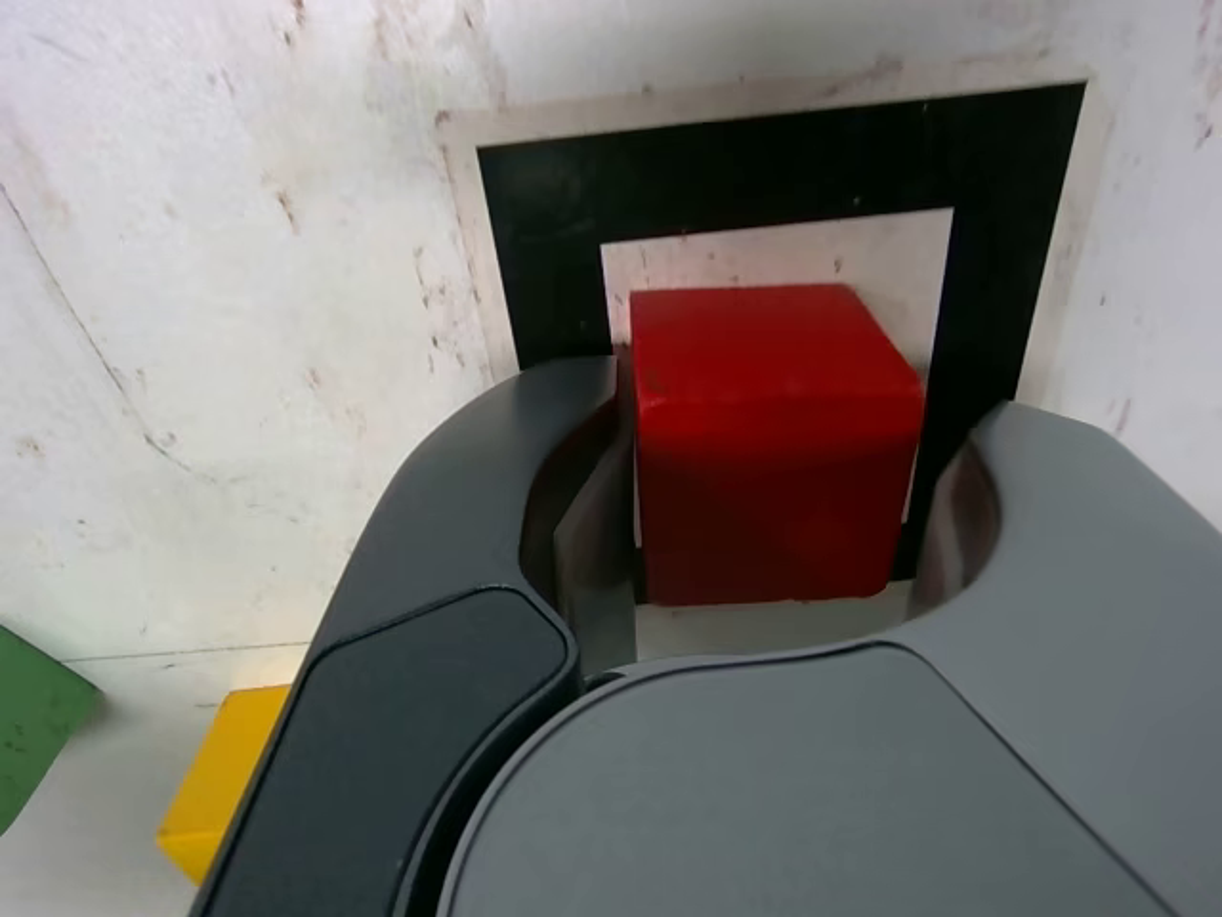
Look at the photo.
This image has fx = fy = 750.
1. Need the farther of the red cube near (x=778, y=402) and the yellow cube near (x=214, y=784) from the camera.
yellow cube
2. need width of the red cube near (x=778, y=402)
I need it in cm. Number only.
3.9
